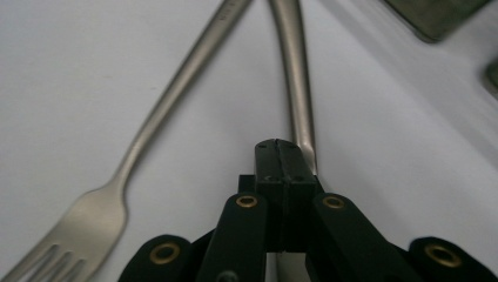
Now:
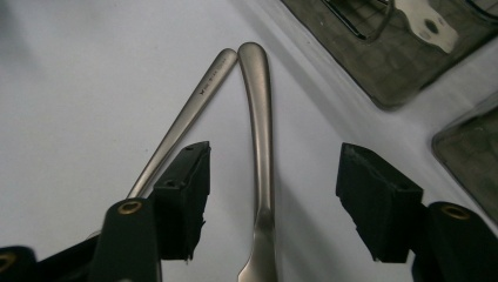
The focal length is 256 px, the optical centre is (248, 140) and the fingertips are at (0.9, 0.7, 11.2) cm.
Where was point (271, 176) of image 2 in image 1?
[309, 110]
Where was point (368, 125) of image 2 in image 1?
[413, 57]
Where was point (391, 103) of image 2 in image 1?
[436, 34]
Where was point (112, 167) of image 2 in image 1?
[106, 110]
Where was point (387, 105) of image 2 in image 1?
[431, 36]
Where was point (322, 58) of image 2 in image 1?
out of view
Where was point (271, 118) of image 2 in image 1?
[306, 49]
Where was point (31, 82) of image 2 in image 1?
out of view
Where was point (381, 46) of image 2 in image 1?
out of view
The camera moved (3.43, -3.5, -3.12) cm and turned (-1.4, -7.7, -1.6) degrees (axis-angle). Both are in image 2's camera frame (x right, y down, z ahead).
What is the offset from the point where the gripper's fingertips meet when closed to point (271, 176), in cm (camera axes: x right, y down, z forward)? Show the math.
In image 1: (309, 110)
Lens distortion: small
Corrected for the turn = (309, 110) rotated by (1.4, 7.7, 1.6) degrees = (348, 104)
Disparity in x = 348 - 271 = 77 px
Pixels from centre = 348 - 248 = 100 px
Depth = (focal length · move right - pixels from centre · move ahead) / disparity = (256 · 3.43 - 100 · (-3.12)) / 77 = (878.08 - (-312)) / 77 = 1190.08 / 77 = 15.5 cm
Right of the camera = (x - centre x) · depth / focal length = (271 - 248) · 15.5 / 256 = 1.4 cm
Down from the camera = (y - centre y) · depth / focal length = (176 - 140) · 15.5 / 256 = 2.2 cm
From the fingertips = (right, down, depth) - fingertips = (1.4, 2.2, 15.5) - (0.9, 0.7, 11.2) = (0.5, 1.5, 4.3) cm
Between the fingers? no
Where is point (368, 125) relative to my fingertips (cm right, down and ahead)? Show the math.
In image 1: (413, 57)
Lens distortion: small
Corrected for the turn = (413, 57) rotated by (1.4, 7.7, 1.6) degrees = (471, 46)
Disparity in x = 471 - 368 = 103 px
Pixels from centre = 471 - 248 = 223 px
Depth = (focal length · move right - pixels from centre · move ahead) / disparity = (256 · 3.43 - 223 · (-3.12)) / 103 = (878.08 - (-695.76)) / 103 = 1573.84 / 103 = 15.3 cm
Right of the camera = (x - centre x) · depth / focal length = (368 - 248) · 15.3 / 256 = 7.2 cm
Down from the camera = (y - centre y) · depth / focal length = (125 - 140) · 15.3 / 256 = -0.9 cm
From the fingertips = (right, down, depth) - fingertips = (7.2, -0.9, 15.3) - (0.9, 0.7, 11.2) = (6.3, -1.6, 4.1) cm
Between the fingers? no
